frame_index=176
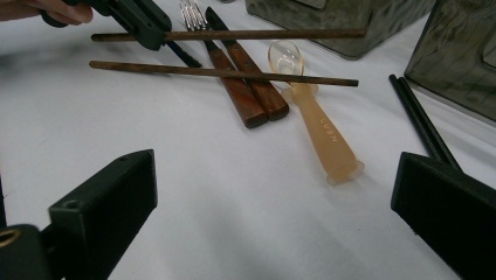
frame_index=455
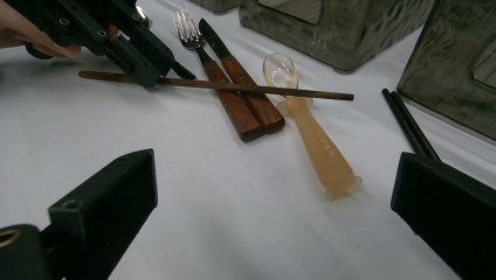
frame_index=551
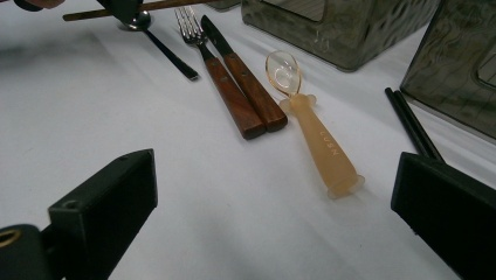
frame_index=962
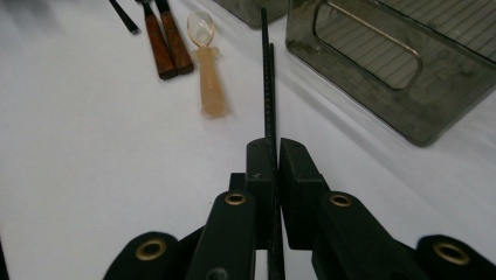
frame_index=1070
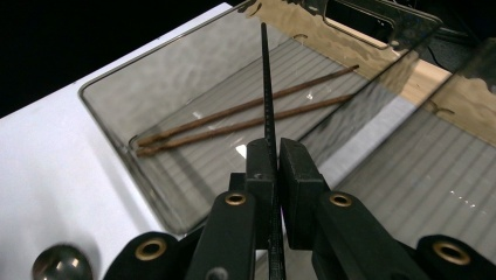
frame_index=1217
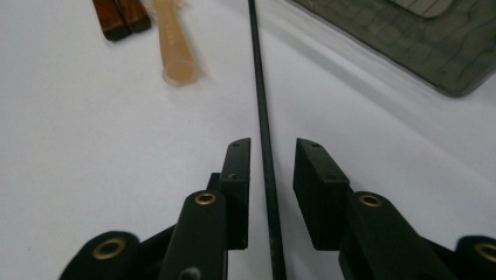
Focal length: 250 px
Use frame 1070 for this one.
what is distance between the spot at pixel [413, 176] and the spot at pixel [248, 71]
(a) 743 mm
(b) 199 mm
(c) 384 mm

(b) 199 mm

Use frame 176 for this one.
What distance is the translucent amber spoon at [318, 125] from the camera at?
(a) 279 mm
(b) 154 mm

(b) 154 mm

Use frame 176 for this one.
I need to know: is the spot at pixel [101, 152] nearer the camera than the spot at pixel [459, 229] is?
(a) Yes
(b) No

(b) No

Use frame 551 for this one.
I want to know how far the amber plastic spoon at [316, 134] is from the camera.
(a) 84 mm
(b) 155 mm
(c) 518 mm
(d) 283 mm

(b) 155 mm

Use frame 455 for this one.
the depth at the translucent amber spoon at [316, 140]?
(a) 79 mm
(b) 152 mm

(b) 152 mm

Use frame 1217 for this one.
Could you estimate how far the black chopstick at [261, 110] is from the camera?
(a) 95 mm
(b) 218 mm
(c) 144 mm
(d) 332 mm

(c) 144 mm

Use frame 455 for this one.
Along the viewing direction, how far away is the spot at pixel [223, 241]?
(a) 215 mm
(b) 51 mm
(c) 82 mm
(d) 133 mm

(d) 133 mm

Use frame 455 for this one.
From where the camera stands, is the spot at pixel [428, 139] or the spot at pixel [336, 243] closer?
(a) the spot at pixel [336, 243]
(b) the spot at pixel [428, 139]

(a) the spot at pixel [336, 243]

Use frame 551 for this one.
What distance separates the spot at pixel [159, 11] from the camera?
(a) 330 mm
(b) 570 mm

(a) 330 mm

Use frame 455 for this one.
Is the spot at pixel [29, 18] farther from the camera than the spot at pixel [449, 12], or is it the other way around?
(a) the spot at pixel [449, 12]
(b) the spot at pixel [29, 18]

(b) the spot at pixel [29, 18]

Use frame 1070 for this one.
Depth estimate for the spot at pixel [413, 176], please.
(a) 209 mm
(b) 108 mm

(a) 209 mm

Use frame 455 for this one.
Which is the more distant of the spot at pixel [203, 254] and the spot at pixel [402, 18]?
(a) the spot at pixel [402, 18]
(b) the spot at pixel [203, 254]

(a) the spot at pixel [402, 18]

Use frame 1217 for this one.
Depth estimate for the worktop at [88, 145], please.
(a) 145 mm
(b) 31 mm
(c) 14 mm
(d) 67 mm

(a) 145 mm

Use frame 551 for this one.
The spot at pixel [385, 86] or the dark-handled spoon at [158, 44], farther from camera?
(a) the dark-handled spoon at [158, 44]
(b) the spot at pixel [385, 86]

(a) the dark-handled spoon at [158, 44]

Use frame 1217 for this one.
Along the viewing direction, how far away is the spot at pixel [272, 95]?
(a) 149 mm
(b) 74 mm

(a) 149 mm

